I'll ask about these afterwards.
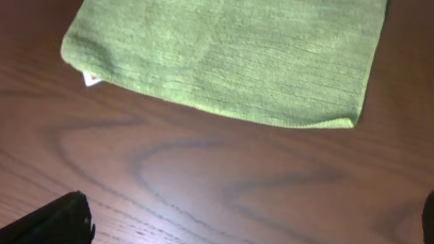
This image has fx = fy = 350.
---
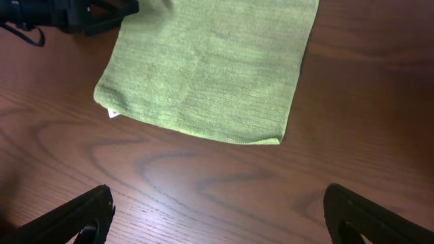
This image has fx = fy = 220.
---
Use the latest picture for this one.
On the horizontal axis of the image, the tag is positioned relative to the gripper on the left.
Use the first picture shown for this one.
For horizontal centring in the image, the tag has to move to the right.
